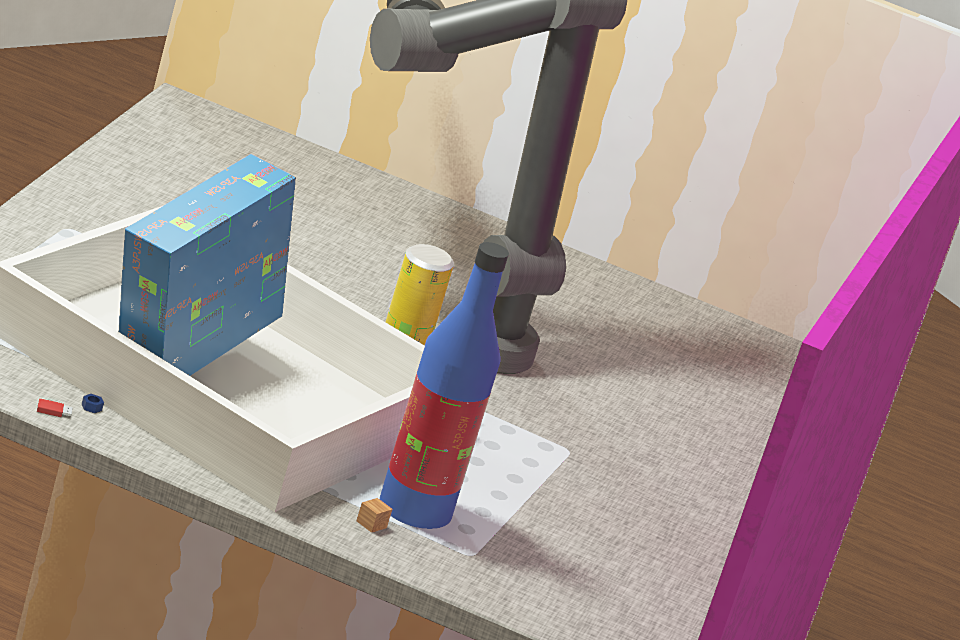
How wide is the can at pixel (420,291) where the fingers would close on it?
About 0.05 m.

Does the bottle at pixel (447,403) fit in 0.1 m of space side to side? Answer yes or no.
Yes.

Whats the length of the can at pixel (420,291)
About 0.10 m.

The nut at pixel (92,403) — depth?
About 3.77 m.

